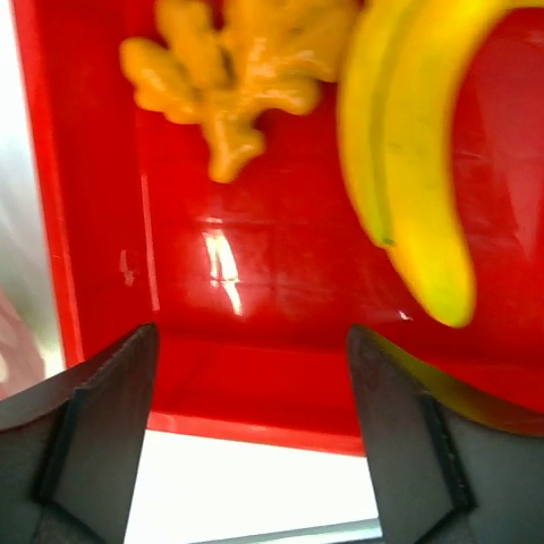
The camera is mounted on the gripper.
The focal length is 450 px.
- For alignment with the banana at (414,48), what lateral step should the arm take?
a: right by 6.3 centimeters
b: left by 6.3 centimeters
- a
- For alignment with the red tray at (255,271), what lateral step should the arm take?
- right by 0.2 centimeters
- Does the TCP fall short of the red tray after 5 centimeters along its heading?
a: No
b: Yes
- b
